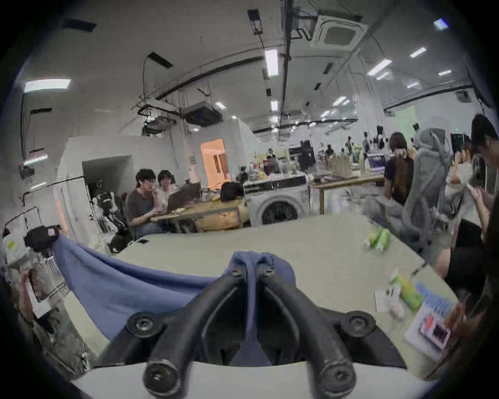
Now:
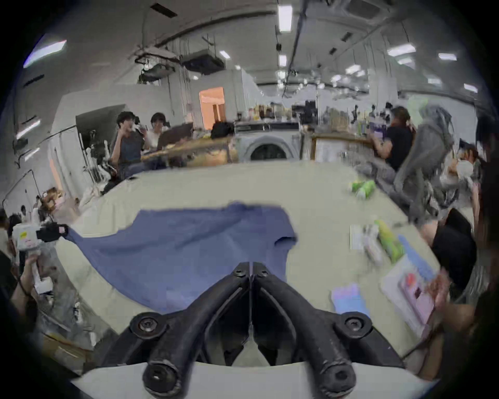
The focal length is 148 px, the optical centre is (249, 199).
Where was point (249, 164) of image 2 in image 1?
[263, 227]
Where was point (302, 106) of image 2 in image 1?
[299, 148]
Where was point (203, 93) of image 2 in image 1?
[204, 146]
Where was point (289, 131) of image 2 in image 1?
[297, 186]
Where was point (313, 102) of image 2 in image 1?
[307, 141]
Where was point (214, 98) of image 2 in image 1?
[215, 150]
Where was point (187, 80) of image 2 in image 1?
[188, 133]
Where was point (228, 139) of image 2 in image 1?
[238, 201]
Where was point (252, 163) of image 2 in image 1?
[265, 226]
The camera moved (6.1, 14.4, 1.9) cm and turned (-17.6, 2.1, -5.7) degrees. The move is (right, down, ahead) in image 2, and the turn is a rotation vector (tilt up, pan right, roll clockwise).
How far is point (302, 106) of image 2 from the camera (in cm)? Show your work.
Match in image 1: (299, 148)
Lens distortion: too large to triangulate
Depth by eye ≈ 653.6 cm
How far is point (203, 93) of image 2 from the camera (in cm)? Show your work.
Match in image 1: (204, 146)
Lens distortion: too large to triangulate
Depth by eye ≈ 503.3 cm
